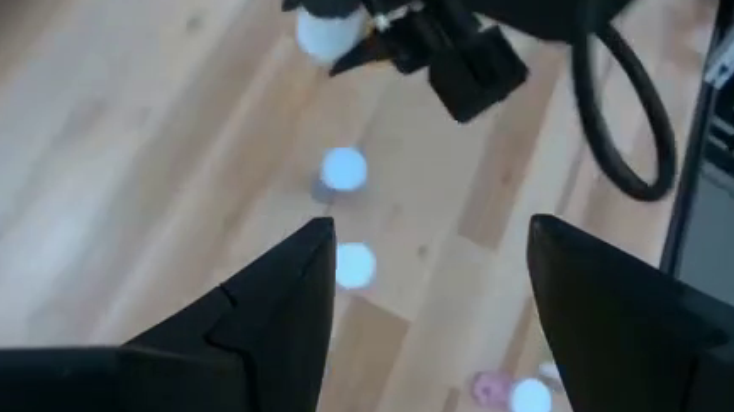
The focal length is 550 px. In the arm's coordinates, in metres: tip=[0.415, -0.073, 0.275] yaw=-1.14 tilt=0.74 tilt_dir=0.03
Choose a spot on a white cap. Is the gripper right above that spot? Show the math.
White cap: at (533, 400)
Where the gripper would land: (255, 302)
Error right in the picture ≈ 0.161 m
Error up in the picture ≈ -0.057 m
Picture right, in the arm's axes = (cos(yaw), sin(yaw)) = (cos(-1.14), sin(-1.14)) = (0.418, -0.909)
Picture up, in the arm's axes = (-sin(yaw), cos(yaw)) = (0.909, 0.418)
Move = error right · picture right + error up · picture up = 0.161 · (0.418, -0.909) + (-0.057) · (0.909, 0.418) = (0.015, -0.170) m
Goal = tip + move = (0.415, -0.073) + (0.015, -0.170) = (0.430, -0.243) m
Distance to move = √(0.015² + (-0.170)²) = 0.171 m
Lined up (within 0.02 m)? 0.171 ≥ 0.02, so no
